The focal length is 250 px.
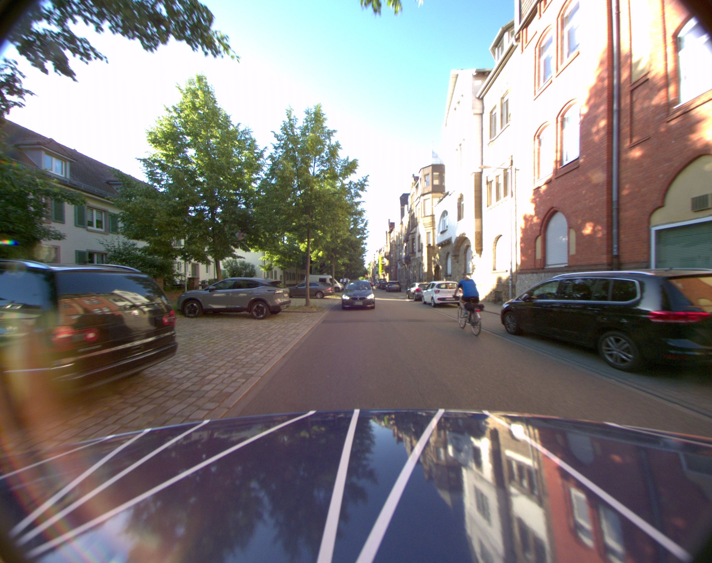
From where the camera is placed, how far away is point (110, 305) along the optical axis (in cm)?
305

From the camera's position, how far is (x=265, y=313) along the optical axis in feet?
31.5

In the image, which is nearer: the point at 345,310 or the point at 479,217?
the point at 345,310

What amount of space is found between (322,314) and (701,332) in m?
10.9

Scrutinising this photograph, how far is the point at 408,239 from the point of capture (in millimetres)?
39174

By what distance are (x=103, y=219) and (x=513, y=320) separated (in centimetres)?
2291

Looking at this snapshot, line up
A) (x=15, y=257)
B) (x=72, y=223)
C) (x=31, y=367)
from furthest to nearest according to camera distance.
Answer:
(x=72, y=223) → (x=15, y=257) → (x=31, y=367)

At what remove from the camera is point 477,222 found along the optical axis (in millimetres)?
16092

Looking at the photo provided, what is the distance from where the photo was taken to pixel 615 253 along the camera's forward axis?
7559mm

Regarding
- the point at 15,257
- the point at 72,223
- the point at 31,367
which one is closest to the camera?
the point at 31,367

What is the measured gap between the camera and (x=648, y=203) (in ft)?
22.3

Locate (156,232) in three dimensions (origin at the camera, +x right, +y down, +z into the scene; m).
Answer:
(-10.49, -2.70, 13.08)

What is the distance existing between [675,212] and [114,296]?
11642 millimetres

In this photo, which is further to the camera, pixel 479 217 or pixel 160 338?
pixel 479 217

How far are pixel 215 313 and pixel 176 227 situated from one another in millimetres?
5400

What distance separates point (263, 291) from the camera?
9695 mm

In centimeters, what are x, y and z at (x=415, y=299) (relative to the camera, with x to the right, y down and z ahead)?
(439, 117, 1882)

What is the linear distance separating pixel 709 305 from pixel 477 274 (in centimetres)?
1350

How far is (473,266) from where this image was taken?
17.4 meters

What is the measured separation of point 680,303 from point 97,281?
787cm

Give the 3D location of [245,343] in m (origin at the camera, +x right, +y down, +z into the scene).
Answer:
(-2.99, 1.57, 6.66)

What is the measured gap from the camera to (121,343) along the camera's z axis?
10.2 feet

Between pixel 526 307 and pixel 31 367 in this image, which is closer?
pixel 31 367
